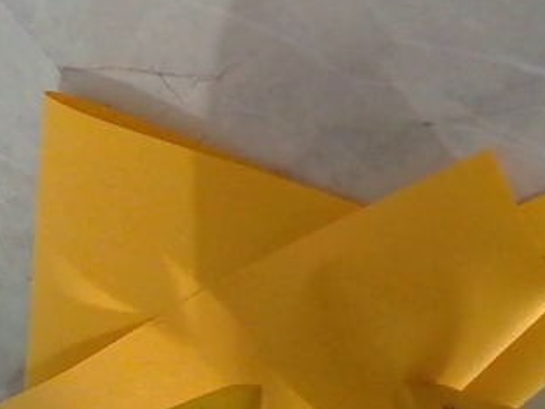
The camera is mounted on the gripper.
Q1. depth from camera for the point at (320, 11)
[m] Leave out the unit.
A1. 0.081

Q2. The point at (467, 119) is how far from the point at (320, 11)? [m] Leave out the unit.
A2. 0.022

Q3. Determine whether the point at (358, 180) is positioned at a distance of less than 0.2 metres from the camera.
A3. yep

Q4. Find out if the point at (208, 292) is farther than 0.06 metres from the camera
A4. yep

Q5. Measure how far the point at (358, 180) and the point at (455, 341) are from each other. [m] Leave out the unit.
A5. 0.023

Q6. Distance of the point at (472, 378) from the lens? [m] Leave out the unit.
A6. 0.082

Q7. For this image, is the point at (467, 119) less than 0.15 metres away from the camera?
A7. yep

